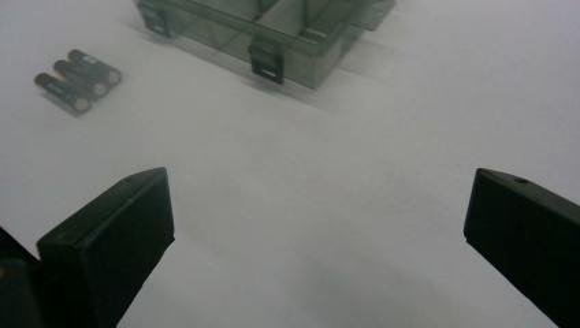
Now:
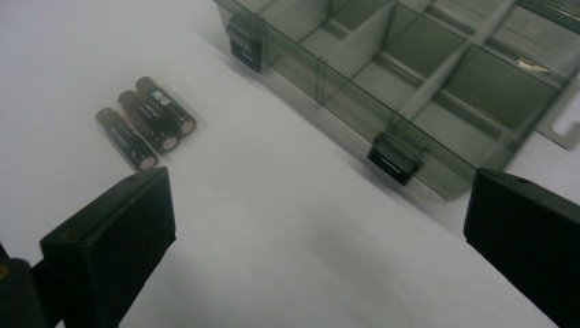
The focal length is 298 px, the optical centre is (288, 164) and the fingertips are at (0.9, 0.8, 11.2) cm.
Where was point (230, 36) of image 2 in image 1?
[142, 12]
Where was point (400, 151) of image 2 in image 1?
[263, 50]
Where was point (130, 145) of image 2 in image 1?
[65, 91]
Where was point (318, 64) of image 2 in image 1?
[201, 9]
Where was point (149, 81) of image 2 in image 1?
[79, 52]
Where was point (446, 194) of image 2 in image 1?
[312, 85]
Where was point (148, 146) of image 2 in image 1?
[81, 92]
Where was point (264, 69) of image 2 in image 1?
[174, 36]
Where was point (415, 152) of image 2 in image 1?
[272, 46]
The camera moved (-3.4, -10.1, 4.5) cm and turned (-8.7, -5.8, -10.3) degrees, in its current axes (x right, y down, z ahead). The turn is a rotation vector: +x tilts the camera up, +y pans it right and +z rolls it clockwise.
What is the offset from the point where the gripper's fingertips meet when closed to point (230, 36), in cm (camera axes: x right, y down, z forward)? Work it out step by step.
Match in image 1: (142, 12)
Lens distortion: small
Corrected for the turn = (142, 12) rotated by (8.7, 5.8, 10.3) degrees = (200, -66)
Shift in y = -66 - 36 = -102 px
Pixels from centre = -66 - 164 = -230 px
Depth = (focal length × move down - pixels from centre × move ahead) / shift = (298 × (-10.1) - (-230) × 4.5) / (-102) = (-3009.8 - (-1035)) / (-102) = -1974.8 / (-102) = 19.4 cm
Right of the camera = (x - centre x) × depth / focal length = (230 - 288) × 19.4 / 298 = -3.8 cm
Down from the camera = (y - centre y) × depth / focal length = (36 - 164) × 19.4 / 298 = -8.3 cm
From the fingertips = (right, down, depth) - fingertips = (-3.8, -8.3, 19.4) - (0.9, 0.8, 11.2) = (-4.7, -9.1, 8.2) cm
Is that point where the fingertips would close? no
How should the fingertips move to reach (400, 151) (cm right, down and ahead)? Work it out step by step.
Match in image 1: (263, 50)
Lens distortion: small
Corrected for the turn = (263, 50) rotated by (8.7, 5.8, 10.3) degrees = (319, -5)
Shift in y = -5 - 151 = -156 px
Pixels from centre = -5 - 164 = -169 px
Depth = (focal length × move down - pixels from centre × move ahead) / shift = (298 × (-10.1) - (-169) × 4.5) / (-156) = (-3009.8 - (-760.5)) / (-156) = -2249.3 / (-156) = 14.4 cm
Right of the camera = (x - centre x) × depth / focal length = (400 - 288) × 14.4 / 298 = 5.4 cm
Down from the camera = (y - centre y) × depth / focal length = (151 - 164) × 14.4 / 298 = -0.6 cm
From the fingertips = (right, down, depth) - fingertips = (5.4, -0.6, 14.4) - (0.9, 0.8, 11.2) = (4.5, -1.4, 3.2) cm
Is that point where the fingertips would close? no
